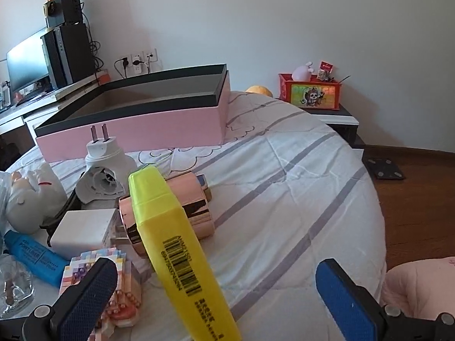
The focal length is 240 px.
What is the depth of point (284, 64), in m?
1.233
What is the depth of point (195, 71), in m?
0.427
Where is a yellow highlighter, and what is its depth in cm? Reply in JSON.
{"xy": [173, 247], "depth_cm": 11.0}
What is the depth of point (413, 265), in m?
0.274
